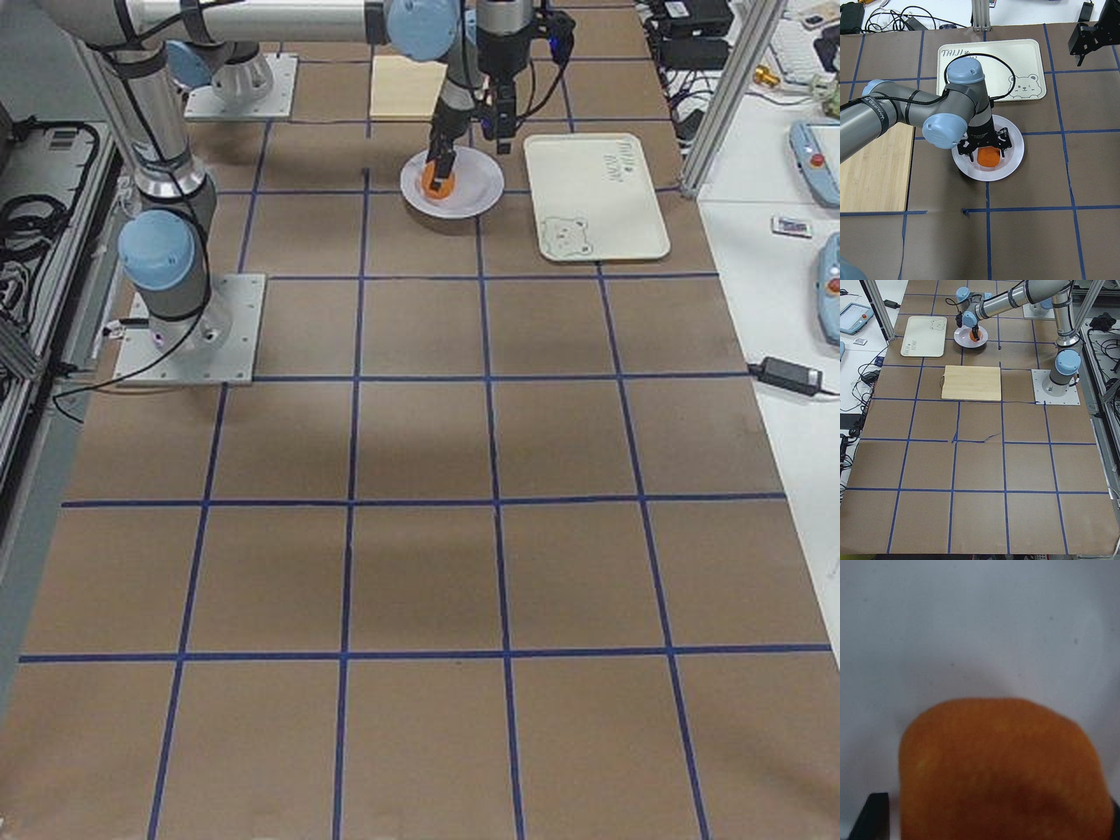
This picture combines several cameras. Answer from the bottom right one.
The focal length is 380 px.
the plate seen at <938, 595> L-R distance from jaws:
left by 0.018 meters
end effector lateral offset to the orange seen at <999, 780>:
right by 0.001 meters
